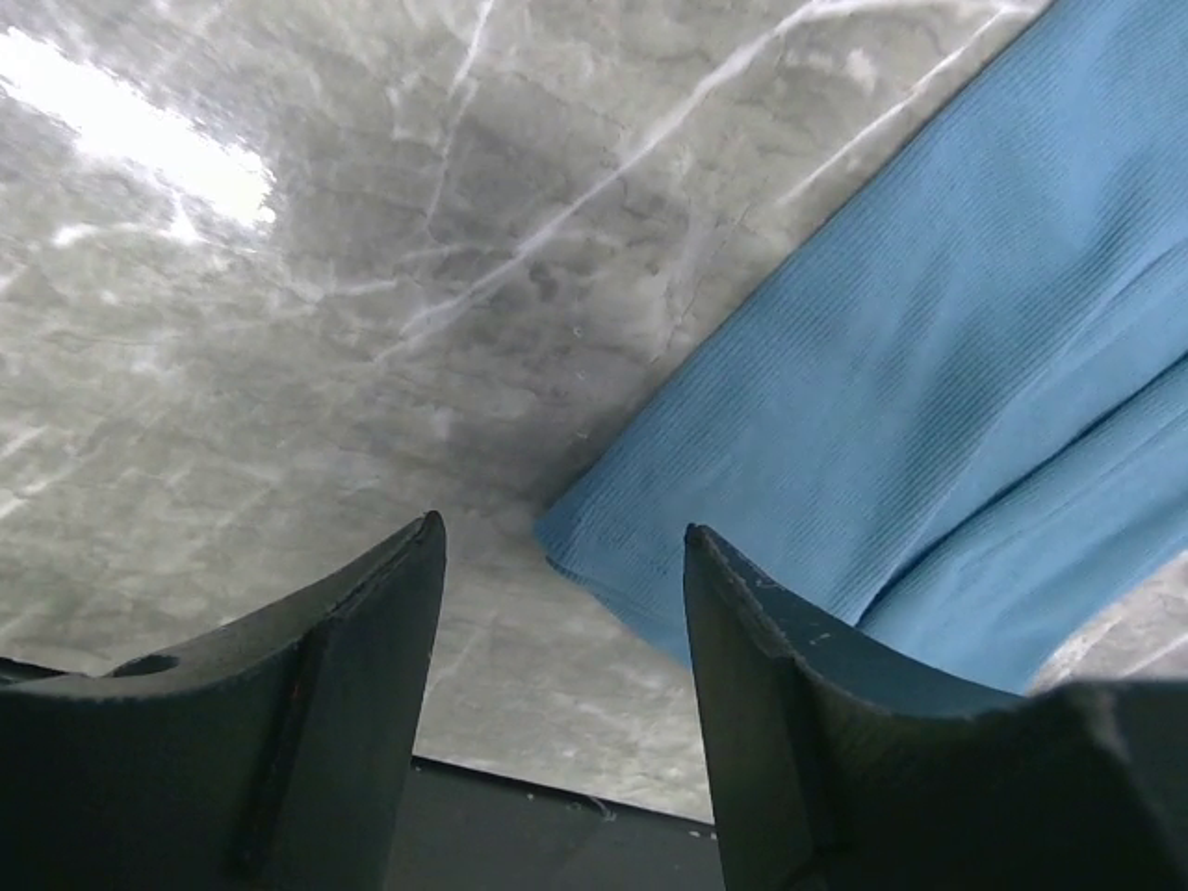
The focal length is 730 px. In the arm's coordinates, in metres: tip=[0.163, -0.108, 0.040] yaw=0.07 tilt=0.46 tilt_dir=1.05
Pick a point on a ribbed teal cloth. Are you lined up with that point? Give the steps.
Ribbed teal cloth: pixel (934, 426)
Where the gripper would land: (531, 457)
Gap right in the image ≈ 0.109 m
Gap up in the image ≈ -0.001 m
Image right, in the arm's axes = (cos(yaw), sin(yaw)) = (cos(0.07), sin(0.07)) = (0.998, 0.070)
Image up, in the arm's axes = (-sin(yaw), cos(yaw)) = (-0.070, 0.998)
Move = gap right × image right + gap up × image up = 0.109 × (0.998, 0.070) + (-0.001) × (-0.070, 0.998) = (0.109, 0.007) m
Goal = tip + move = (0.163, -0.108) + (0.109, 0.007) = (0.272, -0.101) m
Length of the move = √(0.109² + 0.007²) = 0.109 m
Lined up (within 0.02 m)? 0.109 ≥ 0.02, so no
